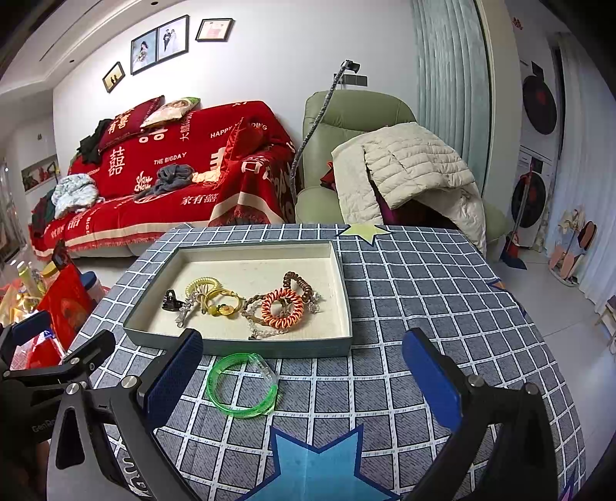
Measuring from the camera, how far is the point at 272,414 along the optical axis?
0.643 ft

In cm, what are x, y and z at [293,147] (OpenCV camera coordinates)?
(-5.9, -81.8, 152.8)

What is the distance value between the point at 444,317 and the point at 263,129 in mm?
1571

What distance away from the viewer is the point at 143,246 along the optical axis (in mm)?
1212

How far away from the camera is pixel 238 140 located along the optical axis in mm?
1055

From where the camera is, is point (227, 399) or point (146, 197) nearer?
point (227, 399)

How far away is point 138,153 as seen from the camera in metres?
1.454

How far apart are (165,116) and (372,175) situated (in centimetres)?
161.0

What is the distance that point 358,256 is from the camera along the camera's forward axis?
42.7cm

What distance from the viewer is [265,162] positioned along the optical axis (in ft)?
3.229

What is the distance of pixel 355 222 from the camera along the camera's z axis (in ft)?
2.297

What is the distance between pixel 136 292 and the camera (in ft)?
1.146

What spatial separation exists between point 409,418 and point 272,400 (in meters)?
0.137

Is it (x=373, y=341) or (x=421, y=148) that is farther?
(x=421, y=148)

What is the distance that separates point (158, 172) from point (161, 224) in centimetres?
47.0

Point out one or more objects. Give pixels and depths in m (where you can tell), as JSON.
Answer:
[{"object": "shallow grey tray", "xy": [239, 349], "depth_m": 0.240}, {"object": "orange coil tie", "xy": [282, 307]}, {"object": "brown coil tie", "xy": [300, 283]}, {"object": "green bangle", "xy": [241, 385]}, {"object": "yellow bead bracelet", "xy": [221, 305]}]

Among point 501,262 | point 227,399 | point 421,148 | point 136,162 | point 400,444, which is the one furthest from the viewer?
point 136,162

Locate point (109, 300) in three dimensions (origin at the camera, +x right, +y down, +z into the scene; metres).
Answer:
(-0.351, 0.068, 0.324)
